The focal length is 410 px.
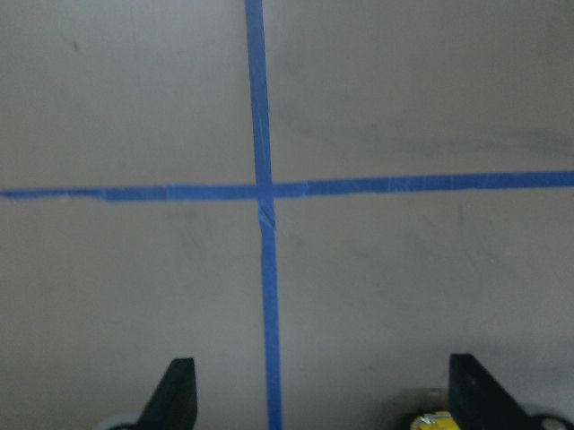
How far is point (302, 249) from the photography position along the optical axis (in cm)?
26.7

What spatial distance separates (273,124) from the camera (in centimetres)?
25.3

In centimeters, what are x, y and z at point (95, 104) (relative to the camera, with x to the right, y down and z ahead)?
(-12.2, -6.7, 25.8)

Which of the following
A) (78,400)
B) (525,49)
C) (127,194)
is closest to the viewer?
(525,49)

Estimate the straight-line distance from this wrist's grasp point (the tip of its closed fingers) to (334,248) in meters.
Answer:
0.113

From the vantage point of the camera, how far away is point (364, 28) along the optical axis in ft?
0.787

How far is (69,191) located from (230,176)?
106 millimetres

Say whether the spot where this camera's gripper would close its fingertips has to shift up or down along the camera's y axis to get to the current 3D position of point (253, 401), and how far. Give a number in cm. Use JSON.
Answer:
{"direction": "down", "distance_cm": 7.3}

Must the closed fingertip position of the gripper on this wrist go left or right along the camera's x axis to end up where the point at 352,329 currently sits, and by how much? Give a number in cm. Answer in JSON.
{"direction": "right", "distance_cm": 2.9}

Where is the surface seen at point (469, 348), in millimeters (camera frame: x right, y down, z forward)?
(117, 90, 273)

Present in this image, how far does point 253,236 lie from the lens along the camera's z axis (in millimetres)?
267

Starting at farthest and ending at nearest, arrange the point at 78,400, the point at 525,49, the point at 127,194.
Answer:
the point at 78,400 → the point at 127,194 → the point at 525,49

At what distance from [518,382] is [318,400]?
13.4 cm

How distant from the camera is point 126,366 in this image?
291mm

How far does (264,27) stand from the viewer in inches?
9.58

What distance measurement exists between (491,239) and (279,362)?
16.0 cm

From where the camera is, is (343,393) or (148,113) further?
(343,393)

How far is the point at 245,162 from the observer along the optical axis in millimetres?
259

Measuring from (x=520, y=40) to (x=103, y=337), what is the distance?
0.325 metres

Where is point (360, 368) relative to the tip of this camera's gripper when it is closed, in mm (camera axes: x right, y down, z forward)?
(35, 46, 121)

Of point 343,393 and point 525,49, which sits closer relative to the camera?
point 525,49

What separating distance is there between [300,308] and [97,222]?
0.145 m

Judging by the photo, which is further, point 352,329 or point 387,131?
point 352,329

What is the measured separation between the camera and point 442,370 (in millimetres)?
277

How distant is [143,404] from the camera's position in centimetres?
29.6

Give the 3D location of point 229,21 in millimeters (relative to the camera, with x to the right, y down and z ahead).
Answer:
(-37, -113, 244)

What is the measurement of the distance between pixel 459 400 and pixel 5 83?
0.301m
